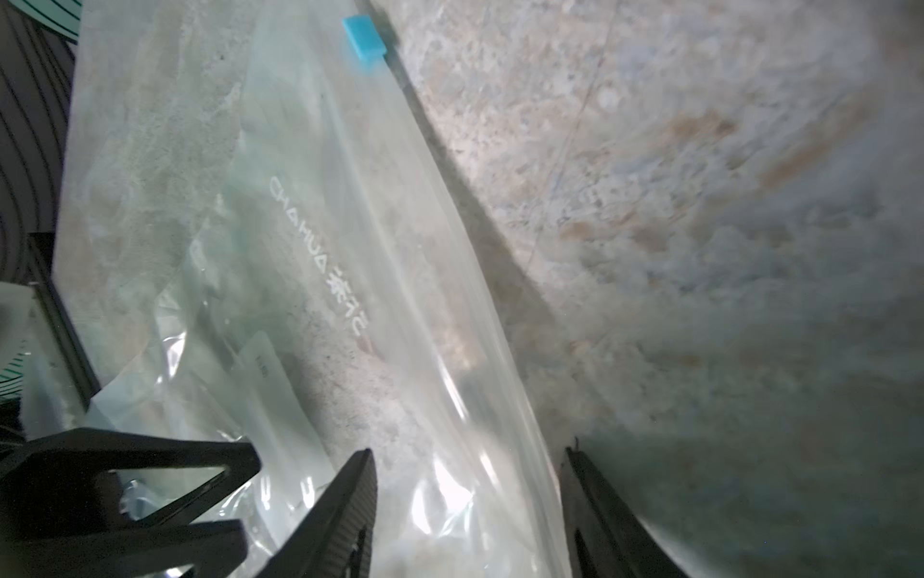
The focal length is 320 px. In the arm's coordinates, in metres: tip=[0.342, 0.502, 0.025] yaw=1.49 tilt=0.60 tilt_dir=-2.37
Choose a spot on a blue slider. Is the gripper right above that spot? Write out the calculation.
Blue slider: at (364, 42)
Going straight down, the gripper lands at: (490, 449)
Error right in the picture: about -0.038 m
Error up in the picture: about 0.120 m
Picture right, in the arm's axes = (cos(yaw), sin(yaw)) = (cos(1.49), sin(1.49)) = (0.081, 0.997)
Picture up, in the arm's axes = (-sin(yaw), cos(yaw)) = (-0.997, 0.081)
Move = error right * picture right + error up * picture up = -0.038 * (0.081, 0.997) + 0.120 * (-0.997, 0.081) = (-0.123, -0.028) m
Target = tip + move = (0.342, 0.502) + (-0.123, -0.028) = (0.219, 0.474) m
Distance to move = sqrt((-0.123)^2 + (-0.028)^2) = 0.126 m
Lined up (within 0.02 m)? 0.126 >= 0.02, so no
